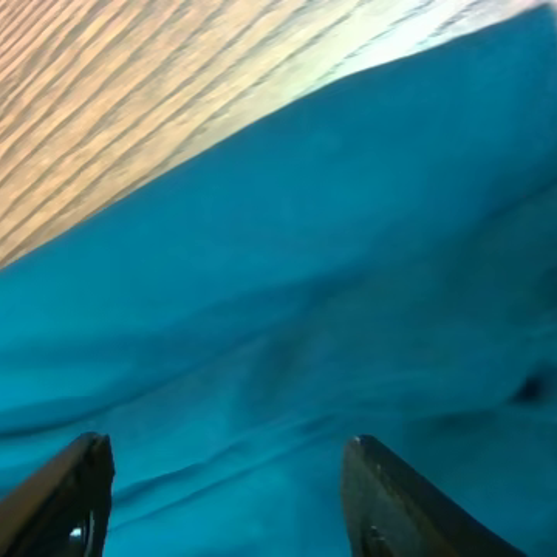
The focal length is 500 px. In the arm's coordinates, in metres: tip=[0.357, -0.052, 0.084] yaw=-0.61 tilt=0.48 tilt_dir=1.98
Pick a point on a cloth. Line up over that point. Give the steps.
Cloth: at (361, 277)
Where the gripper would land: (329, 333)
Gap right in the picture: about 0.009 m
Gap up in the picture: about 0.020 m
Picture right, in the arm's axes = (cos(yaw), sin(yaw)) = (cos(-0.61), sin(-0.61)) = (0.820, -0.573)
Picture up, in the arm's axes = (-sin(yaw), cos(yaw)) = (0.573, 0.820)
Move = gap right * picture right + gap up * picture up = 0.009 * (0.820, -0.573) + 0.020 * (0.573, 0.820) = (0.019, 0.011) m
Goal = tip + move = (0.357, -0.052) + (0.019, 0.011) = (0.376, -0.041) m
Length of the move = sqrt(0.019^2 + 0.011^2) = 0.022 m
Lined up before the move (within 0.02 m)? 0.022 >= 0.02, so no
